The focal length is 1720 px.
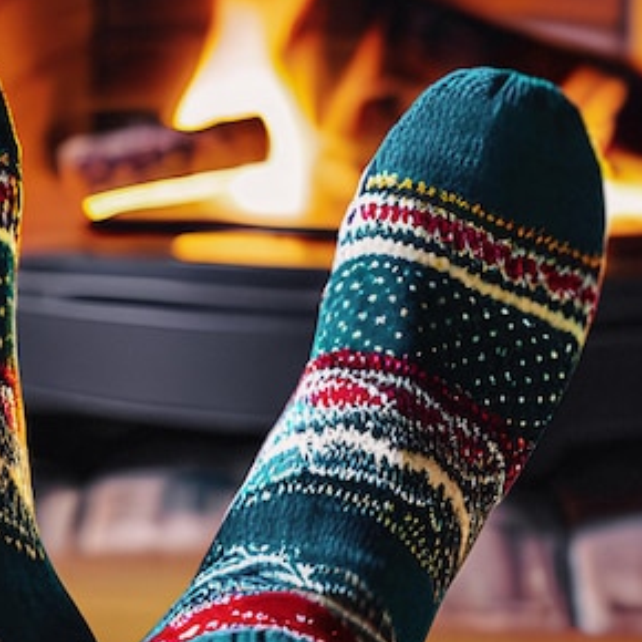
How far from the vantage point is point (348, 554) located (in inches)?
31.0

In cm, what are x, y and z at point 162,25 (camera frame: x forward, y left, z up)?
(144, 13, 25)

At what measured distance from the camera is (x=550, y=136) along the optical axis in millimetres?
1007

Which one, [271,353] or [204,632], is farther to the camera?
[271,353]

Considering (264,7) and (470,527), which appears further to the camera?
(264,7)

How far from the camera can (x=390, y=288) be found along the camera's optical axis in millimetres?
956

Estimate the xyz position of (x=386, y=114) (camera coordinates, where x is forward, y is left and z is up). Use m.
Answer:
(1.45, -0.05, 0.17)

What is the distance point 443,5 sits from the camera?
145 cm

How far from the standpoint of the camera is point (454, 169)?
990 mm

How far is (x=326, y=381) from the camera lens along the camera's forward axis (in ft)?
3.01

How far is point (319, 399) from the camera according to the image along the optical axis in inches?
35.6

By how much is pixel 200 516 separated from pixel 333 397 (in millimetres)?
531

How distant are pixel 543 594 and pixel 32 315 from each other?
1.53 feet

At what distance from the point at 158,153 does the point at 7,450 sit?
24.3 inches

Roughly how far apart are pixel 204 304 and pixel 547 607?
0.35 metres

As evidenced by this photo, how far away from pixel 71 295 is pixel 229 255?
133 millimetres

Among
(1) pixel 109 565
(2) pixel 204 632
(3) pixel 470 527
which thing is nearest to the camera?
(2) pixel 204 632

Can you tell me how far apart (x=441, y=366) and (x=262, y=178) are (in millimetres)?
560

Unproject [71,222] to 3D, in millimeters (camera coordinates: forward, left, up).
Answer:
(1452, 211, 84)

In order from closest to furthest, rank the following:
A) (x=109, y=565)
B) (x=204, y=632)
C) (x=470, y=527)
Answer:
(x=204, y=632) < (x=470, y=527) < (x=109, y=565)

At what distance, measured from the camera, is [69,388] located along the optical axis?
1407mm

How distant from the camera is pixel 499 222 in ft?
3.23
